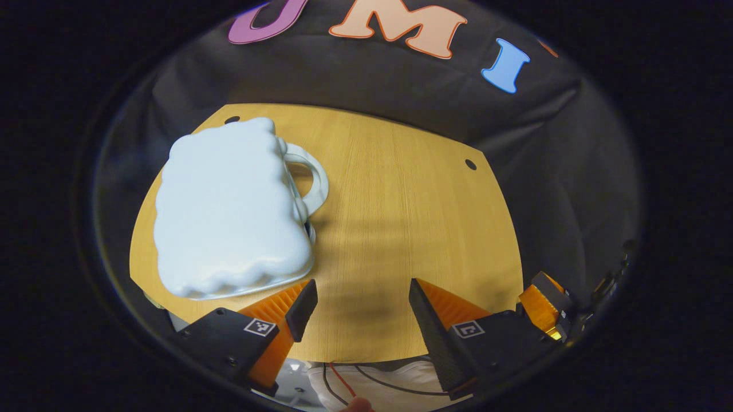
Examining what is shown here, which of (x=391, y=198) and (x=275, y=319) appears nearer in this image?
(x=275, y=319)

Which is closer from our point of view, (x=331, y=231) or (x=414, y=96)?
(x=331, y=231)

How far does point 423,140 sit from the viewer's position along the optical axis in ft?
1.83

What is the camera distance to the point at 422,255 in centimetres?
34.9

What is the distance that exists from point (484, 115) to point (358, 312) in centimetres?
76.8

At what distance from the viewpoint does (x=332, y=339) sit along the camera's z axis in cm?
22.9

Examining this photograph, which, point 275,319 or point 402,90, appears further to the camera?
point 402,90

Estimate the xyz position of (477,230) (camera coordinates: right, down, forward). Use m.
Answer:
(0.298, 0.062, 0.426)

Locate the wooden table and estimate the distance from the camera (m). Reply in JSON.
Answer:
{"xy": [401, 217], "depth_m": 0.381}

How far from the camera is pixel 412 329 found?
0.27 meters

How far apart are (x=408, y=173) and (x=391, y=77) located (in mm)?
341

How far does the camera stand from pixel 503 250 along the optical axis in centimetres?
42.6

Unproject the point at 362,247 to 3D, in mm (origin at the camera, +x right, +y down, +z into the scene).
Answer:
(-8, 76, 326)

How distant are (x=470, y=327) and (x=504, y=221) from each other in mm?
585

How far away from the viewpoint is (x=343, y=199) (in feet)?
1.20

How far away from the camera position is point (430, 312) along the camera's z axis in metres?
0.09

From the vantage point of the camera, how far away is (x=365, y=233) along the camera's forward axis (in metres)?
0.34

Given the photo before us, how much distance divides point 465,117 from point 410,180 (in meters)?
0.39

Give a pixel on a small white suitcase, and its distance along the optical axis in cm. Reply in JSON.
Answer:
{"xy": [229, 212], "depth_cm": 15.7}
